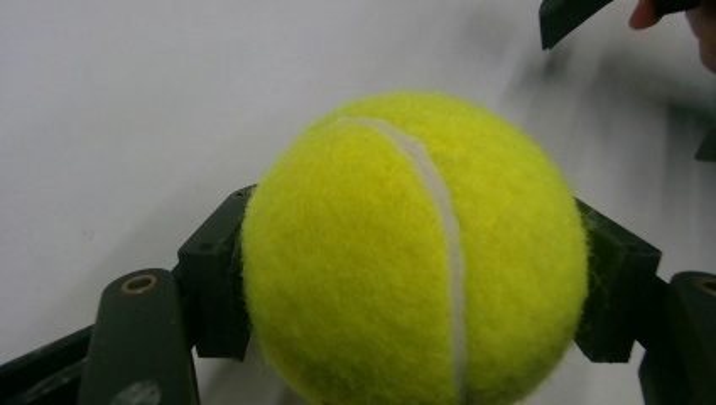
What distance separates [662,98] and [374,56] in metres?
0.19

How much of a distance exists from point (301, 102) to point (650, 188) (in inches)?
7.29

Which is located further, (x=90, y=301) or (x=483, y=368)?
(x=90, y=301)

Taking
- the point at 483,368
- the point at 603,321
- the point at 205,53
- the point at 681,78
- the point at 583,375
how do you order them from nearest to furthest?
1. the point at 483,368
2. the point at 603,321
3. the point at 583,375
4. the point at 205,53
5. the point at 681,78

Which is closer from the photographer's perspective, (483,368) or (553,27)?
(483,368)

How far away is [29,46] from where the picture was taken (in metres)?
0.14

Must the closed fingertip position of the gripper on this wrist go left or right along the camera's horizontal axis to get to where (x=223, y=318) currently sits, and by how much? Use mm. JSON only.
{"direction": "left", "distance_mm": 36}

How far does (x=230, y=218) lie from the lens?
0.269 feet

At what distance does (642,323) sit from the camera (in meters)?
0.07

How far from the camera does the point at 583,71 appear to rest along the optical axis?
0.23m

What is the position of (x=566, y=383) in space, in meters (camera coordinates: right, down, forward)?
(0.075, 0.065, 0.131)

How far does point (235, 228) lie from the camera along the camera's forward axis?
0.08 m

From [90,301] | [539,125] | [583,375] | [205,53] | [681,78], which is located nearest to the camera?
[90,301]

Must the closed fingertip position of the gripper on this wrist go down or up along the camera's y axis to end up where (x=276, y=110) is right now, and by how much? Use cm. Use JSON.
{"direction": "up", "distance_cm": 4.1}

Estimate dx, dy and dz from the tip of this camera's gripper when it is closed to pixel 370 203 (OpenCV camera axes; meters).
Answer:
(-0.008, -0.002, -0.070)

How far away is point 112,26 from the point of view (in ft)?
0.50

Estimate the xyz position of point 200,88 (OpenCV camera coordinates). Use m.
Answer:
(-0.065, -0.047, 0.150)

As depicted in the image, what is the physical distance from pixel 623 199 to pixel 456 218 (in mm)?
187

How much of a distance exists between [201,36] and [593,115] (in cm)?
21.1

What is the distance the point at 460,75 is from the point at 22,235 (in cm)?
19.4

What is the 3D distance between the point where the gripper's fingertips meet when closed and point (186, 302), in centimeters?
6.3

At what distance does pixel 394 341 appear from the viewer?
0.137ft

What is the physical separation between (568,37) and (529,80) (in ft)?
0.20

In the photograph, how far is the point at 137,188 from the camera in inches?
4.93

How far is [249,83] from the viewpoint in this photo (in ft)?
0.52

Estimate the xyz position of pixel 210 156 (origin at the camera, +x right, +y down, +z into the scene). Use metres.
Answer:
(-0.056, -0.018, 0.137)

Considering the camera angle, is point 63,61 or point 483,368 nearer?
point 483,368
